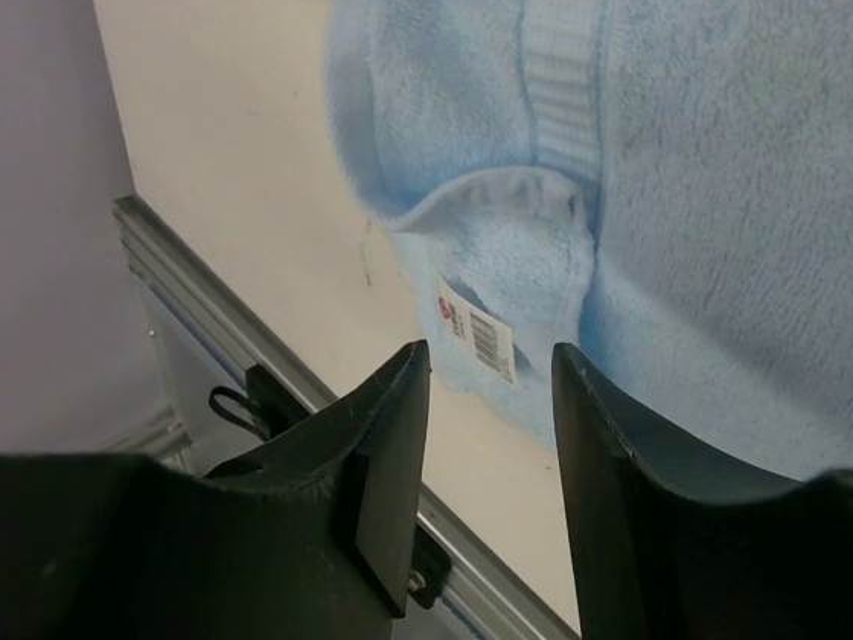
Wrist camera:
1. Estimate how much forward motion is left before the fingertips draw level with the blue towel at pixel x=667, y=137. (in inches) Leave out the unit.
1.7
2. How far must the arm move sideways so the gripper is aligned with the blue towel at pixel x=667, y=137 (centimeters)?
4.5 to the right
